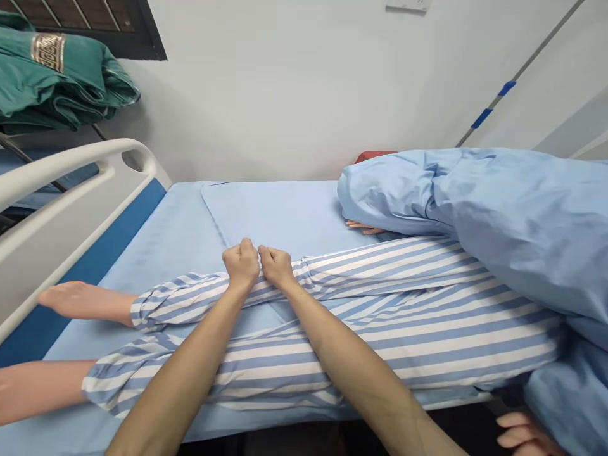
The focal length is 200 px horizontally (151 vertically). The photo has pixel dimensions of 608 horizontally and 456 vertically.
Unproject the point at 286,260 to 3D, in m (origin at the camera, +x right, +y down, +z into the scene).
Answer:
(-0.036, 0.083, 0.383)

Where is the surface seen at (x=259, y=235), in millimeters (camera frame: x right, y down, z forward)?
(-140, 32, 597)

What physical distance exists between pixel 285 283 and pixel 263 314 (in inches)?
5.76

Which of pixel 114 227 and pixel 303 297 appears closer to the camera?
pixel 303 297

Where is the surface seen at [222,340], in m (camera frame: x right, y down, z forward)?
(-0.114, 0.204, 0.264)

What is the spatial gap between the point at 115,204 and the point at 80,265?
8.57 inches

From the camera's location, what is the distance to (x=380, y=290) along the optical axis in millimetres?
467

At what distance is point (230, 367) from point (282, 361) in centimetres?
7.7

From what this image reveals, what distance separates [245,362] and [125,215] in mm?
582

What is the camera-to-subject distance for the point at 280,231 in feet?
2.06

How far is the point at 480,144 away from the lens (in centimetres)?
123.4

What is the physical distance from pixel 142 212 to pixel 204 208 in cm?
19.1

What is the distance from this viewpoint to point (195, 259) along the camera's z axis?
50.9cm

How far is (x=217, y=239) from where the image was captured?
57.0 centimetres

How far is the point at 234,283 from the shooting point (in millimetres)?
306

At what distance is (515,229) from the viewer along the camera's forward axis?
33.1 centimetres

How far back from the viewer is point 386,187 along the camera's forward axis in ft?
1.68

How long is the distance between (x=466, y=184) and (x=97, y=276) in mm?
837

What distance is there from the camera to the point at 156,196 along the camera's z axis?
0.69 m
